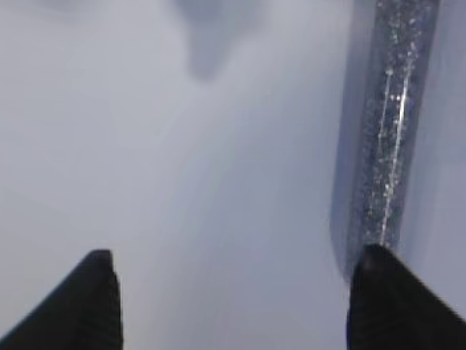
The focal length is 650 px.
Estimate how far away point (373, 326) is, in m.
0.103
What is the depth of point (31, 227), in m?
0.200
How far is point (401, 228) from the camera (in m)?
0.188
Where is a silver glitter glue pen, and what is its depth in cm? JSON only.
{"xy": [408, 5], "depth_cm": 14.7}
